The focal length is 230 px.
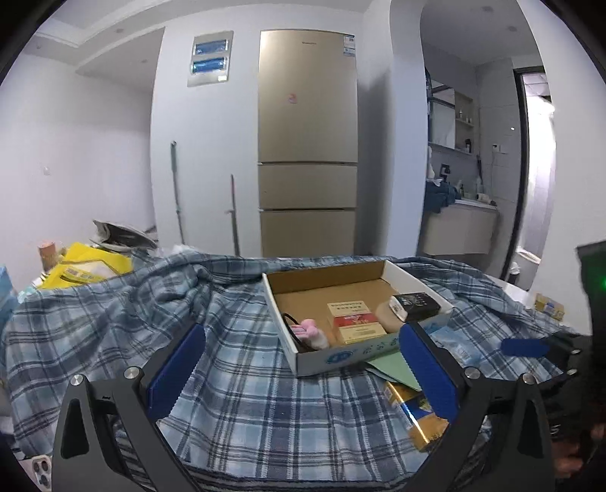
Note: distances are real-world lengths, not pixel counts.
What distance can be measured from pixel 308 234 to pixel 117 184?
2.739 m

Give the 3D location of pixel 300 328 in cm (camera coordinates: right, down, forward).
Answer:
(-0.3, 8.5, 26.2)

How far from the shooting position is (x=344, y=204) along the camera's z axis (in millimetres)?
1221

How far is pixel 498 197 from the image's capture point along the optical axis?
1473 mm

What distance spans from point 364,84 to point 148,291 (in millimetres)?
1872

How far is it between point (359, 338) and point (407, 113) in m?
1.390

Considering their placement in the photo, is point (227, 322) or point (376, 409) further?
point (227, 322)

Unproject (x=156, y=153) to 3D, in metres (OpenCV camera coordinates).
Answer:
(-1.134, -0.793, 1.420)

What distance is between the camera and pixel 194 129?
55.02 inches

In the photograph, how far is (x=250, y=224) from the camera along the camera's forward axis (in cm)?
170.5

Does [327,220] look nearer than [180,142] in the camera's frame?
Yes

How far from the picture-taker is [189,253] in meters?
0.398

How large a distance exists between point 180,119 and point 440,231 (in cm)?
204.6

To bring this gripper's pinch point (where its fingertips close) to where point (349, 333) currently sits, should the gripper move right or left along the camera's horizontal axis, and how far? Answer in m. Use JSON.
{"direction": "right", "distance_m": 0.056}

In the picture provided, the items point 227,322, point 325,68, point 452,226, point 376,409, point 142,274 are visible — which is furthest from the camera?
point 452,226

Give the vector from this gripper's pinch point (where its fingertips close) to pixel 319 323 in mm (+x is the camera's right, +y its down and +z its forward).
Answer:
(23, 60, 185)

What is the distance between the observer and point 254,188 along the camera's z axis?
161.3 centimetres

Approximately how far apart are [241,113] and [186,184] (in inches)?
26.24

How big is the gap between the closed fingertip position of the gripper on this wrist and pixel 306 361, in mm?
110

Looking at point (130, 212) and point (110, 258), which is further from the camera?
point (130, 212)

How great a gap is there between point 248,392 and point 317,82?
1.288 meters

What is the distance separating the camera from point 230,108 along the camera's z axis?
1.372 meters

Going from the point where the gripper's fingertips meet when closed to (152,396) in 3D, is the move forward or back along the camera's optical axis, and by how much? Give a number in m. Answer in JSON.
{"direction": "back", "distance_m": 0.076}

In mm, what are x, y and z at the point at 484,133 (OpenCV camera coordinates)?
(1725, -1156, 1468)

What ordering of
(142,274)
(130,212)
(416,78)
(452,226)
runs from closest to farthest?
(142,274) < (416,78) < (452,226) < (130,212)

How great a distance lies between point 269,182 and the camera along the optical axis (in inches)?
44.94

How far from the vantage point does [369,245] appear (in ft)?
5.522
